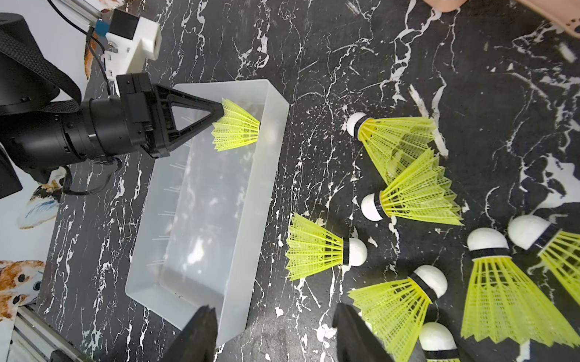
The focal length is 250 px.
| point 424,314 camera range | 22.4 centimetres |
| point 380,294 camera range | 23.6 centimetres |
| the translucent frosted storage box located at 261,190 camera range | 30.3 centimetres |
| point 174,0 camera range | 48.8 centimetres |
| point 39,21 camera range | 55.6 centimetres |
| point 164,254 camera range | 38.6 centimetres |
